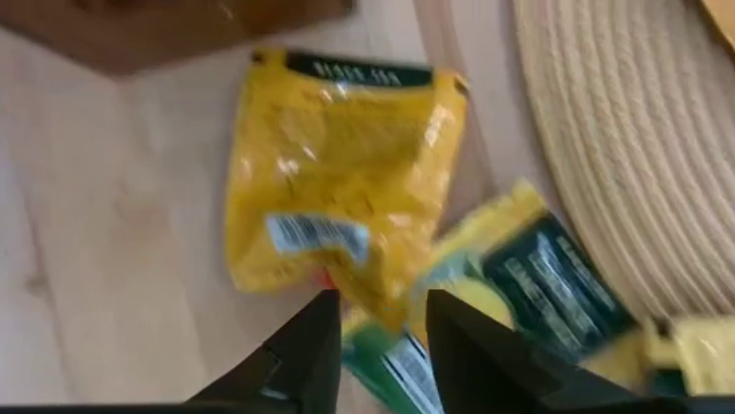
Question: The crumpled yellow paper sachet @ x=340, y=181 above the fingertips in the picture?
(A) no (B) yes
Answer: B

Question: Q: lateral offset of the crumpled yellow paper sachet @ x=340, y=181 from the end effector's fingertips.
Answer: 1.3 cm to the left

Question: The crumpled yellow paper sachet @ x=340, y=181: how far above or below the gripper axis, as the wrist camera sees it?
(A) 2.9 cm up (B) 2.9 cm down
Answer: A

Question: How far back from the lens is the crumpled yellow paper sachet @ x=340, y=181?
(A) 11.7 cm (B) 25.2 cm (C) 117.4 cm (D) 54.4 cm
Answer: A

